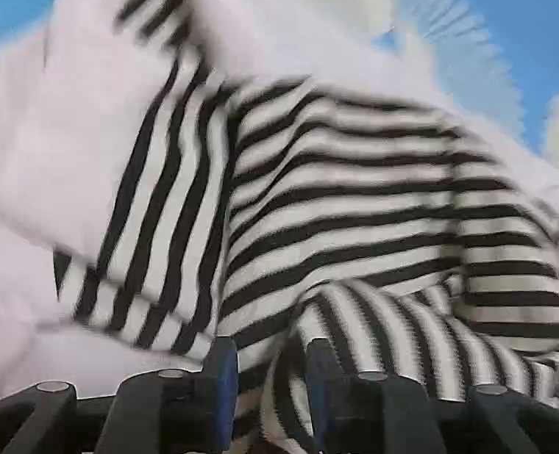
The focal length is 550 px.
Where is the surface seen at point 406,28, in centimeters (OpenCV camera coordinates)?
(8.9, -14.0, 35.9)

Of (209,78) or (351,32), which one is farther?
(351,32)

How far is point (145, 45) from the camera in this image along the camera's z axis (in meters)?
0.25

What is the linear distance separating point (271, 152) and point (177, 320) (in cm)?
8.8

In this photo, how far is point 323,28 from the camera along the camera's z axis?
31.5cm

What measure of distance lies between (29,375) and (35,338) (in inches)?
0.58

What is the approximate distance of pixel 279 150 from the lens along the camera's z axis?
25.1cm

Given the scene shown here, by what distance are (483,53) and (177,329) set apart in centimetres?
32.5

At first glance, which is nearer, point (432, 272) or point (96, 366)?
point (96, 366)

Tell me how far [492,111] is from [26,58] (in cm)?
31.5

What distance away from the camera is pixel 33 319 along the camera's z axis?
0.20 metres

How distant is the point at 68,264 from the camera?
0.21 m

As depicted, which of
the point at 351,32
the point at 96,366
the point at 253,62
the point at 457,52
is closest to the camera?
the point at 96,366

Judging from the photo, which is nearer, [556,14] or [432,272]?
[432,272]

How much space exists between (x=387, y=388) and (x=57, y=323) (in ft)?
0.49

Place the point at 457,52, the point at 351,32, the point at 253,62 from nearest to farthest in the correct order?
the point at 253,62 → the point at 351,32 → the point at 457,52

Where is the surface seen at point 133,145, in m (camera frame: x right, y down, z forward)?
(-0.065, -0.036, 0.233)

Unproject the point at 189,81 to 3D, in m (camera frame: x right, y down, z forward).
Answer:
(-0.044, -0.071, 0.257)

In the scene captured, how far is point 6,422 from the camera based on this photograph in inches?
3.11

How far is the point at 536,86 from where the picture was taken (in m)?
0.42

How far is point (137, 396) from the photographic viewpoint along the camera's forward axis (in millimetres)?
90

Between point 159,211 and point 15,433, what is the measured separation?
0.16 metres

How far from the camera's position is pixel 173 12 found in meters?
0.26
